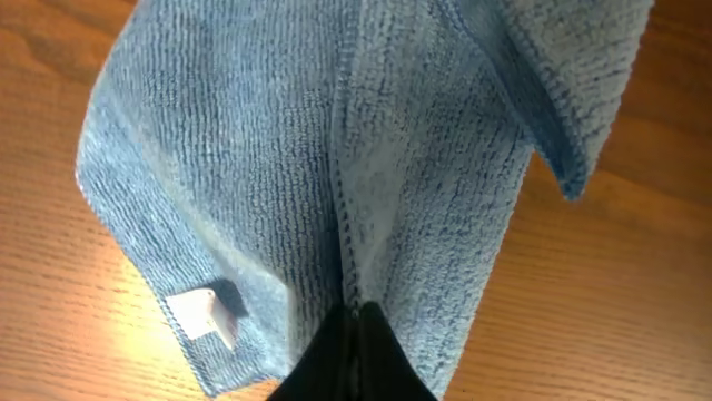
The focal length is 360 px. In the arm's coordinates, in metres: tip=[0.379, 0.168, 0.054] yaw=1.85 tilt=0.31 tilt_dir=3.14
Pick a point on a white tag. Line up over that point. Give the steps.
White tag: pixel (206, 312)
Where the gripper would land: (339, 258)
Gap right in the image: about -0.055 m
Gap up in the image: about -0.018 m
Image right, in the arm's axes = (cos(yaw), sin(yaw)) = (cos(1.85), sin(1.85)) = (-0.276, 0.961)
Image up, in the arm's axes = (-sin(yaw), cos(yaw)) = (-0.961, -0.276)
Move = gap right * image right + gap up * image up = -0.055 * (-0.276, 0.961) + (-0.018) * (-0.961, -0.276) = (0.032, -0.048) m
Target = tip + move = (0.379, 0.168) + (0.032, -0.048) = (0.411, 0.120) m
Distance to move = sqrt(0.032^2 + (-0.048)^2) = 0.058 m
Lined up to begin with (within 0.02 m)? 0.058 >= 0.02, so no
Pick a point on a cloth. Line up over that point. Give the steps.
Cloth: pixel (278, 167)
Where the gripper would land: (339, 258)
Gap right in the image: about -0.024 m
Gap up in the image: about 0.041 m
Image right, in the arm's axes = (cos(yaw), sin(yaw)) = (cos(1.85), sin(1.85)) = (-0.276, 0.961)
Image up, in the arm's axes = (-sin(yaw), cos(yaw)) = (-0.961, -0.276)
Move = gap right * image right + gap up * image up = -0.024 * (-0.276, 0.961) + 0.041 * (-0.961, -0.276) = (-0.033, -0.034) m
Target = tip + move = (0.379, 0.168) + (-0.033, -0.034) = (0.346, 0.134) m
Distance to move = sqrt((-0.033)^2 + (-0.034)^2) = 0.047 m
Lined up to begin with (within 0.02 m)? 0.047 >= 0.02, so no
